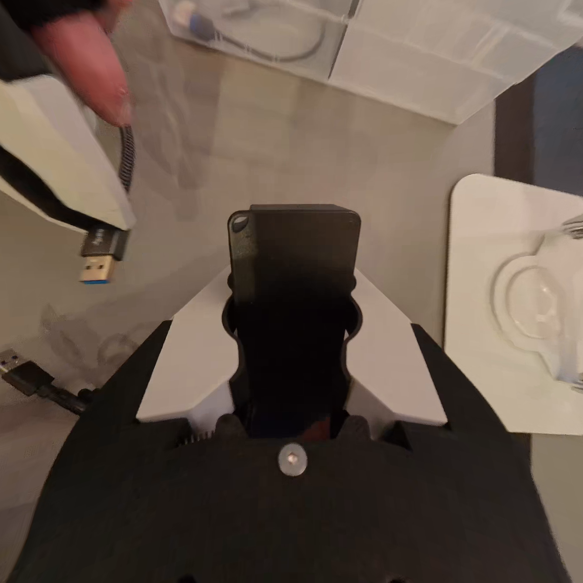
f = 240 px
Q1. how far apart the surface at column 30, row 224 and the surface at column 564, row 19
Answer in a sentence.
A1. The surface at column 30, row 224 and the surface at column 564, row 19 sit about 35.6 cm from each other.

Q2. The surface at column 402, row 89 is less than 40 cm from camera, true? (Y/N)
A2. Y

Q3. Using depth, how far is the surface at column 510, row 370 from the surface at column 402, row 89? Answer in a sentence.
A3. The estimated distance from the surface at column 402, row 89 to the surface at column 510, row 370 is 25.8 cm.

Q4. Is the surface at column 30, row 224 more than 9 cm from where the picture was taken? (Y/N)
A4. Y

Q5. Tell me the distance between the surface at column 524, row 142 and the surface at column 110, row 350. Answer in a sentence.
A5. The surface at column 524, row 142 and the surface at column 110, row 350 sit about 41.4 cm from each other.

